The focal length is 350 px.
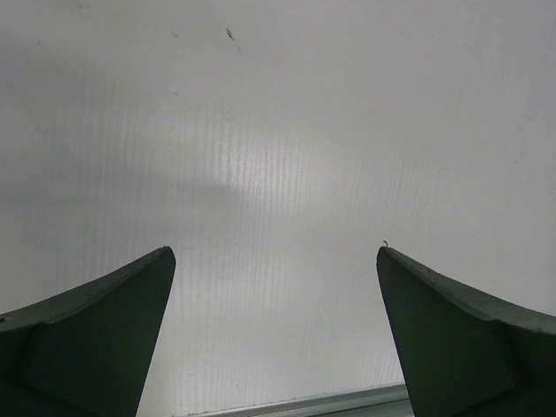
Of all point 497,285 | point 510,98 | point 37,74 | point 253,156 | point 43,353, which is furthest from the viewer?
point 497,285

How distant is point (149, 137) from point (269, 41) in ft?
0.328

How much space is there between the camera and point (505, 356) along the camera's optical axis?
6.6 cm

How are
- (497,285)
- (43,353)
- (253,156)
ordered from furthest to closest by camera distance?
(497,285), (253,156), (43,353)

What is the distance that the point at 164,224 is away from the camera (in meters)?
0.226

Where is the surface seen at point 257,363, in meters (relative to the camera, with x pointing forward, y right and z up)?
(0.269, -0.016, -0.121)

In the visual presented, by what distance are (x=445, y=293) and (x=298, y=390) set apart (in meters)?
0.238

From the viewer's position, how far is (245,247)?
24.8cm

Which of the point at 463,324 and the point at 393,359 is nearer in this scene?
the point at 463,324

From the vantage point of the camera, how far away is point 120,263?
0.220 metres

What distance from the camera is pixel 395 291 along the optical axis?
128mm

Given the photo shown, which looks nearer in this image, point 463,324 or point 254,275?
point 463,324

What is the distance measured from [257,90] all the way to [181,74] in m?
0.049

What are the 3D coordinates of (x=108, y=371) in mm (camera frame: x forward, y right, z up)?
(93, -46, -44)

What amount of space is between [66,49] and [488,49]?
31.9 cm

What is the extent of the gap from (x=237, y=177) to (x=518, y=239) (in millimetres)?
304

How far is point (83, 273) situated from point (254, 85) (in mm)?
161

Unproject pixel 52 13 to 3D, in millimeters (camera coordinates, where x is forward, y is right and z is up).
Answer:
(186, -121, 104)

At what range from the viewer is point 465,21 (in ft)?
0.930

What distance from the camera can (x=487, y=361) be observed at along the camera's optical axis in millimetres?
71

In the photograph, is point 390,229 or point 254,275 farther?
point 390,229

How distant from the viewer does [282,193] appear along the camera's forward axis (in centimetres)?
25.1

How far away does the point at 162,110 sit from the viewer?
21.4 centimetres
